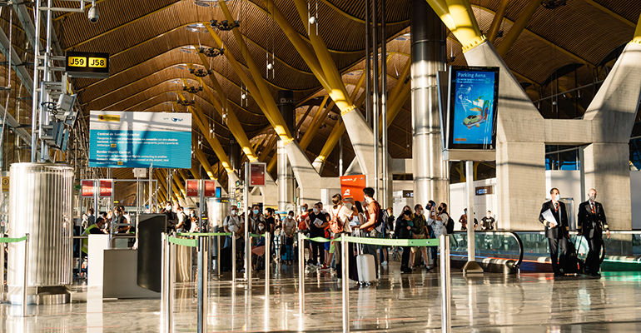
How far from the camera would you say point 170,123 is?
49.0 feet

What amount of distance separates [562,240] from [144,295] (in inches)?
299

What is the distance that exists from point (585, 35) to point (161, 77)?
30213 mm

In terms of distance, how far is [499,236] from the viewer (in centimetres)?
1384

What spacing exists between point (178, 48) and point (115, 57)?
8882 millimetres

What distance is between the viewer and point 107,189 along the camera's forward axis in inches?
987

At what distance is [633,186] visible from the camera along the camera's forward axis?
23031 mm

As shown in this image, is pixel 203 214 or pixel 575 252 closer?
pixel 575 252

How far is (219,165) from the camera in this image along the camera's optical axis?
256ft

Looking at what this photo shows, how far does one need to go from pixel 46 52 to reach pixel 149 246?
410cm

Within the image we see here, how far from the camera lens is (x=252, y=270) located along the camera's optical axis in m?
16.3

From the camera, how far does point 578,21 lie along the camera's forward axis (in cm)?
3120

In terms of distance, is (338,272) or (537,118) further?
(537,118)

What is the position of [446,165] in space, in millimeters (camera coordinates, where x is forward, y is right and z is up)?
(23141, 4682, 46)

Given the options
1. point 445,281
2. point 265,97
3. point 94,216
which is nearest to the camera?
point 445,281

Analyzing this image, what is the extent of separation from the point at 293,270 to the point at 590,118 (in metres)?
8.52

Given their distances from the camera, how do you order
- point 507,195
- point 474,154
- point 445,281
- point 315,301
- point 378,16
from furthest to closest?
point 378,16
point 507,195
point 474,154
point 315,301
point 445,281

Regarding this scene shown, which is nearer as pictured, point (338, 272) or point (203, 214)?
point (338, 272)

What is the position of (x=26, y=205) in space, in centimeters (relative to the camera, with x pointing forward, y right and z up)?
(931, -440, -58)

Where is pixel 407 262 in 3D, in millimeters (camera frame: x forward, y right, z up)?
(14008, 1955, -2161)

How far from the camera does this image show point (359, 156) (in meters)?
25.8

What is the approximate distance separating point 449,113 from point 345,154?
56.1 metres

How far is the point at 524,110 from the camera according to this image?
15609 mm
